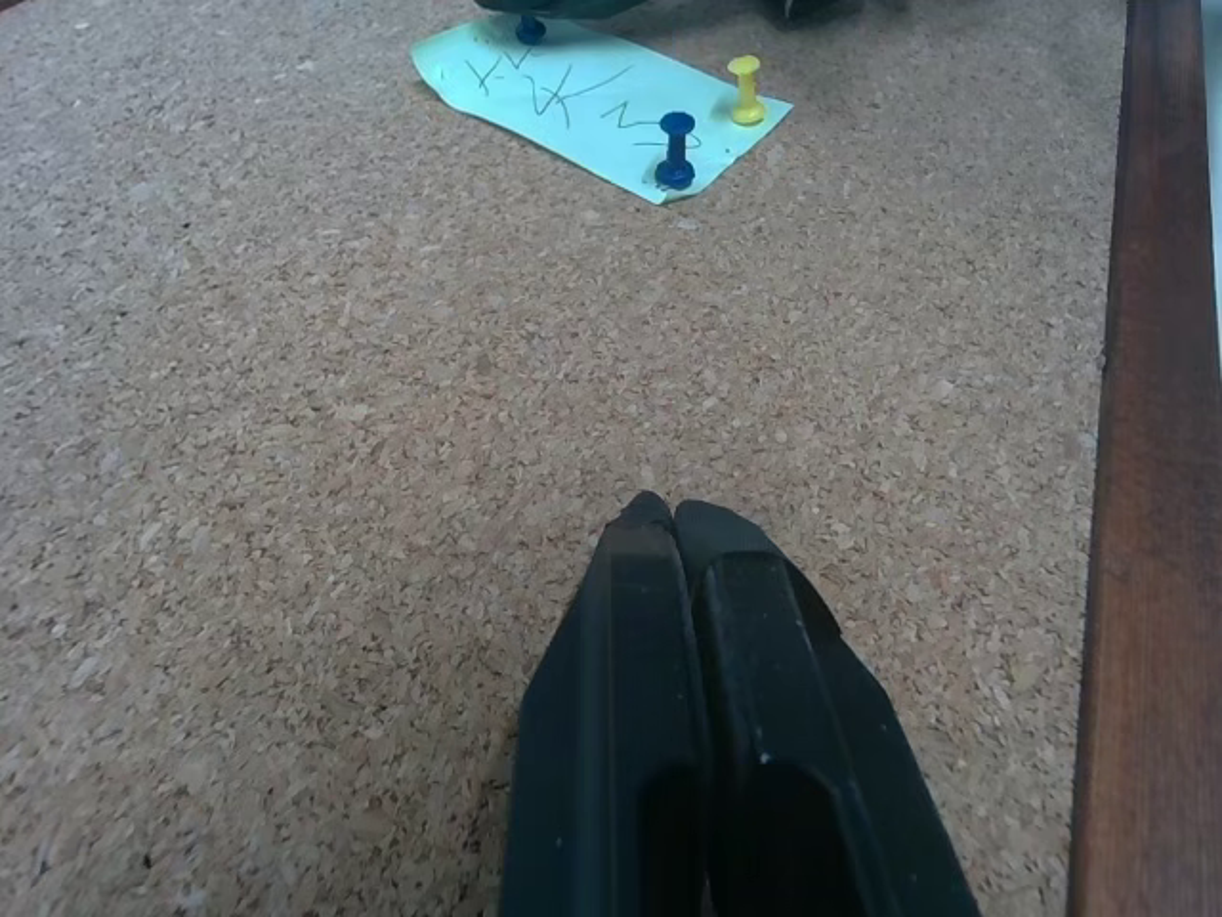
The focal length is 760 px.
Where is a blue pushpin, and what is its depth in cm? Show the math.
Pixel: (673, 172)
Endpoints: (674, 111), (674, 188)
Apparent span = 188 - 111 = 77 px
Physical span ≈ 1.4 cm
Distance = focal length * physical span / apparent span = 760 * 1.4 / 77 = 13.8 cm
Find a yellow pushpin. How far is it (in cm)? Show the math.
Pixel: (749, 113)
Endpoints: (744, 56), (749, 124)
Apparent span = sqrt((749 - 744)^2 + (124 - 56)^2) = 68 px
Physical span ≈ 1.4 cm
Distance = focal length * physical span / apparent span = 760 * 1.4 / 68 = 15.6 cm
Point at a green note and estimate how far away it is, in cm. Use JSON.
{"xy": [587, 94], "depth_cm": 16.8}
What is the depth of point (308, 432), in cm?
11.2
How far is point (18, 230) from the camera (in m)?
0.134
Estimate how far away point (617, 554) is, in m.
0.081
